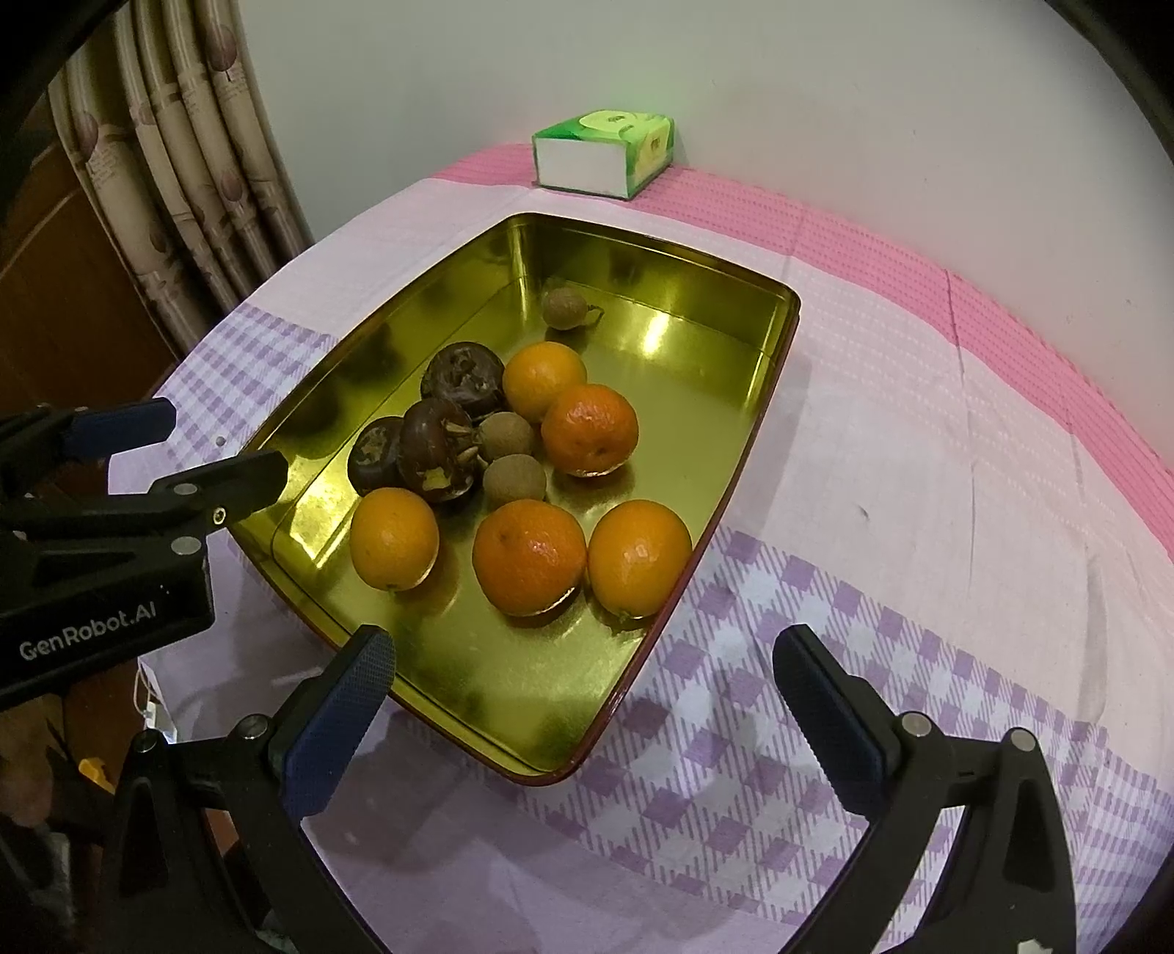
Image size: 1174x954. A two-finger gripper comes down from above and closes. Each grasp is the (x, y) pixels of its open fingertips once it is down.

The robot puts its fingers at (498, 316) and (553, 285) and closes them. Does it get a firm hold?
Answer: No

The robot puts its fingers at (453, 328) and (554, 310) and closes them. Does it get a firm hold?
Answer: No

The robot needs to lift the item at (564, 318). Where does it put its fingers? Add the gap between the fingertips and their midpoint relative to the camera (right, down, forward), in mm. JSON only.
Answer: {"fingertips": [[535, 314], [593, 330]], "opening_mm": 37, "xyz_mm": [-11, -97, 236]}

